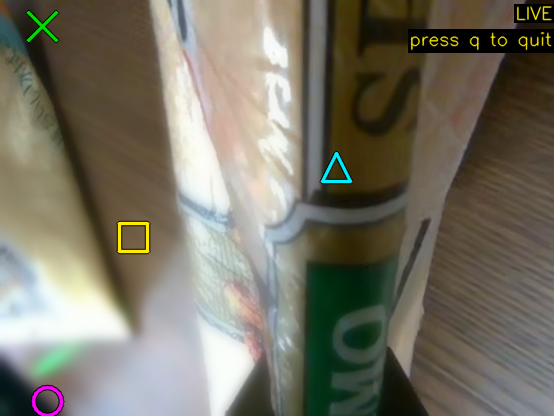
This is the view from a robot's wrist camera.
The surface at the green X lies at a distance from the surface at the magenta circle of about 14.1 inches.
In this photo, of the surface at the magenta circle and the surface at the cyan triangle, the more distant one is the surface at the magenta circle.
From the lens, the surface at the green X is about 7.2 inches away.
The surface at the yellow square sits 8.0 inches from the camera.
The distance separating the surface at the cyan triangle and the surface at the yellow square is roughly 6.9 inches.
